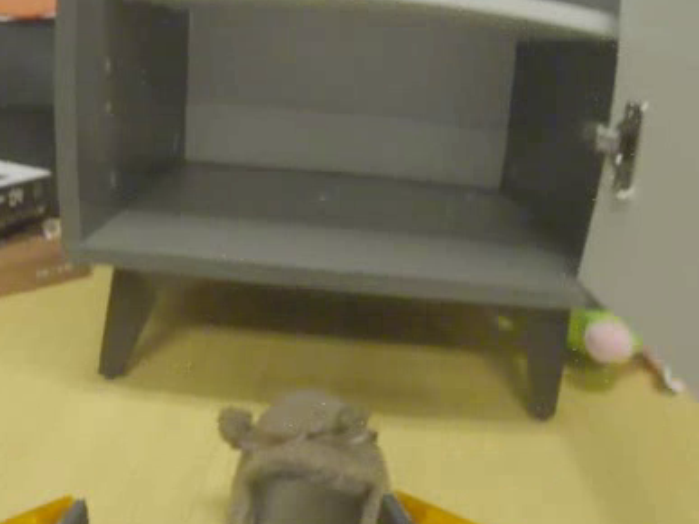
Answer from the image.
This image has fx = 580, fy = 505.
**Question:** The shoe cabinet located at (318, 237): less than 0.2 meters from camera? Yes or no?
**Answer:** No

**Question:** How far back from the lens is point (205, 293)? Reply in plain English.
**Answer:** Point (205, 293) sits about 0.607 meters away.

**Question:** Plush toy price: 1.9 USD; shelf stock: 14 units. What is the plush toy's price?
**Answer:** 1.9 USD

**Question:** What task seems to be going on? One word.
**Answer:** tidying

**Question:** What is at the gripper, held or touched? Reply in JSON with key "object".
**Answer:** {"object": "brown plush toy"}

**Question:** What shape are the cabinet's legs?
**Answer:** tapered and slanted

